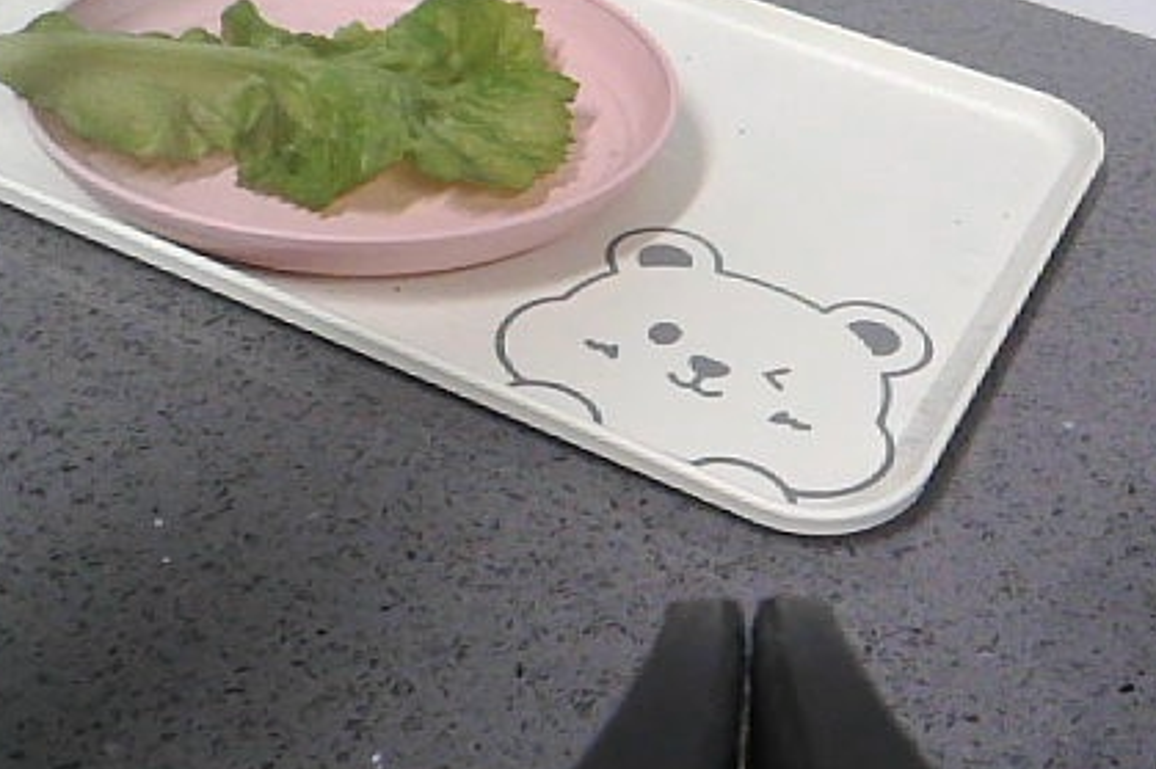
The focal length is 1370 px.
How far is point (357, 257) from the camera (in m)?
0.381
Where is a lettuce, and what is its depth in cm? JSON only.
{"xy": [451, 92], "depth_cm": 44.8}
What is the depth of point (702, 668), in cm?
10.2
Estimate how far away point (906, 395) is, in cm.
39.0
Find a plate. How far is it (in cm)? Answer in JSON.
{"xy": [401, 224], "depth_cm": 40.9}
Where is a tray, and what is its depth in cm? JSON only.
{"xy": [768, 332], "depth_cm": 40.4}
